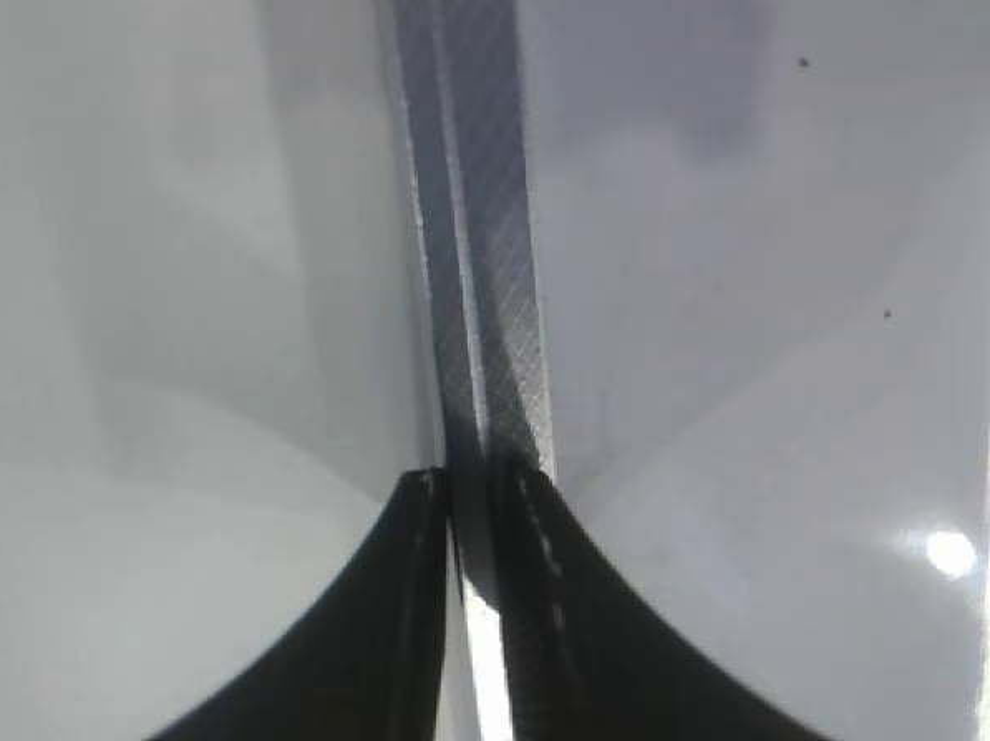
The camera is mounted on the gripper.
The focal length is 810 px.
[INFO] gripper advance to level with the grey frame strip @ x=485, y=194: 0.8 cm
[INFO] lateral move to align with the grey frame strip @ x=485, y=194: right by 0.1 cm
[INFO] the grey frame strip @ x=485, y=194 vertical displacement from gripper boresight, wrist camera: up by 4.9 cm
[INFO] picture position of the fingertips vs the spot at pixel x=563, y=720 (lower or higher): higher
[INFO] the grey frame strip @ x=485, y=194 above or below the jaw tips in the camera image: above
